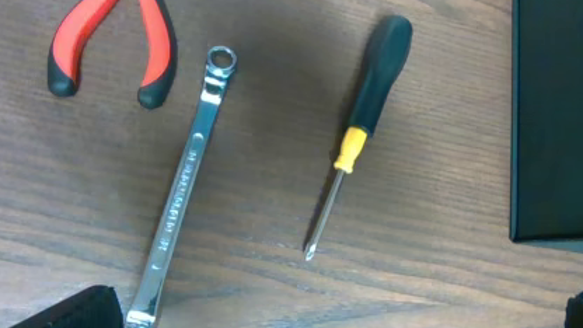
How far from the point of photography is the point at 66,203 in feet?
0.741

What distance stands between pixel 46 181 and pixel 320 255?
0.445 ft

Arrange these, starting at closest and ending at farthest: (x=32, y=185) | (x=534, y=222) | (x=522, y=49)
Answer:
(x=32, y=185)
(x=534, y=222)
(x=522, y=49)

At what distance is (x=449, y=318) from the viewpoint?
9.66 inches

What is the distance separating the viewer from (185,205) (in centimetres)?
23.1

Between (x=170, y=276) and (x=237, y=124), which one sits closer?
(x=170, y=276)

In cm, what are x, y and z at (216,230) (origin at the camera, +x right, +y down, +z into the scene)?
(-3.7, 3.3, 23.5)

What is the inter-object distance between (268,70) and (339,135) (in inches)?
2.12

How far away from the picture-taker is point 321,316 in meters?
0.235

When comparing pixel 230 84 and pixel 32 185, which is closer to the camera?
pixel 32 185

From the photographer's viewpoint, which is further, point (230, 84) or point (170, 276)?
point (230, 84)

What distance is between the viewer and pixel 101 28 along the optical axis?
0.246 metres

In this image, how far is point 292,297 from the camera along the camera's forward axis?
9.22 inches

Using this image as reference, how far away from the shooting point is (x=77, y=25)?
0.766 ft

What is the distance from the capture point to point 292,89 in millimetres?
257

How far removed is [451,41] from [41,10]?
23.3cm

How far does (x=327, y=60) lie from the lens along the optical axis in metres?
0.265

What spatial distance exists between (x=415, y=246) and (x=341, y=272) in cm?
4.6

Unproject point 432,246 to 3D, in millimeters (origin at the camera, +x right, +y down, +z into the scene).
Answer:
(80, 47, 252)

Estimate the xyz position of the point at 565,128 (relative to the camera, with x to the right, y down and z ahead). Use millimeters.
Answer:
(150, -19, 232)

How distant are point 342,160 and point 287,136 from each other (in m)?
0.033

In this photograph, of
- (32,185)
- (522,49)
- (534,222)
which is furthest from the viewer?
(522,49)

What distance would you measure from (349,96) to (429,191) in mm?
72
